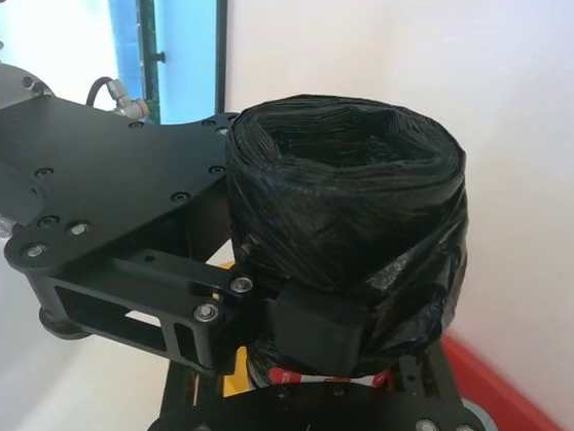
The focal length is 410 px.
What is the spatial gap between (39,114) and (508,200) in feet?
1.13

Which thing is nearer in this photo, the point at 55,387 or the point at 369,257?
the point at 369,257

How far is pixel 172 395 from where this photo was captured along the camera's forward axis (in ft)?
0.40

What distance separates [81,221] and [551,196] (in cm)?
33.6

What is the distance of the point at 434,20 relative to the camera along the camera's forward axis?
38.4 centimetres

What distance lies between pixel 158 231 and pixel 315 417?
0.06 m

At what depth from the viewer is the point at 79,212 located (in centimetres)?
10.4

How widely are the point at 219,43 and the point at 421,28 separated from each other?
20.89 inches

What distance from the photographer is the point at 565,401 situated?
1.079ft

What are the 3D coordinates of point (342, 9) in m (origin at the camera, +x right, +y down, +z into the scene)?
(0.068, -0.252, 0.498)

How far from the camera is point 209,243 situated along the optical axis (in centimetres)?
12.4

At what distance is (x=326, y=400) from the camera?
0.11 meters

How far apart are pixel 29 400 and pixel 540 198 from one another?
19.40 inches

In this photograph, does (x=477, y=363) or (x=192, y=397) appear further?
(x=477, y=363)

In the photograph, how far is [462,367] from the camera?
37.9cm

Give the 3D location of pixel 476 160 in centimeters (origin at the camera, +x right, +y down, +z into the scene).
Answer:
(17.3, -5.0, 36.7)

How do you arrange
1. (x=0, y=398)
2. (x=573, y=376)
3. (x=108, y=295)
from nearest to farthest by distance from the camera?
(x=108, y=295) < (x=573, y=376) < (x=0, y=398)

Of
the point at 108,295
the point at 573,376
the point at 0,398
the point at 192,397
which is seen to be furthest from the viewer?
the point at 0,398

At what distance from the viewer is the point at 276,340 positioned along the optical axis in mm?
107

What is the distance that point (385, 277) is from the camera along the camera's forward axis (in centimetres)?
9.5

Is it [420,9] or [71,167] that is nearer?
[71,167]

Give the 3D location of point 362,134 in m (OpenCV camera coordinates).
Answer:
(0.022, -0.023, 0.117)

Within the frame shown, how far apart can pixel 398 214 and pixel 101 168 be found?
0.292 ft
